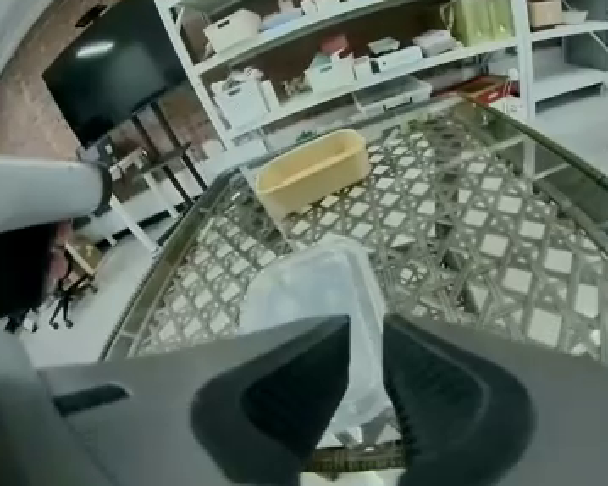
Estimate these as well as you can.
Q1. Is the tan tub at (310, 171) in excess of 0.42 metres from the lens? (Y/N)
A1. N

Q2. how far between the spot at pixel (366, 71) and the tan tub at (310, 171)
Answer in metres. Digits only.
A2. 1.242

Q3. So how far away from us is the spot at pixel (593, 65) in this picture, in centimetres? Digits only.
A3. 94.5

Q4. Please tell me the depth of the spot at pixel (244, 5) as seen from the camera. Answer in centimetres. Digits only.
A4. 140.8

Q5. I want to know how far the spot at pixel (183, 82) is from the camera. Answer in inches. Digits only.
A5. 57.7

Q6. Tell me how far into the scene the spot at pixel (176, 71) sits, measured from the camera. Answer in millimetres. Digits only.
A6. 1417

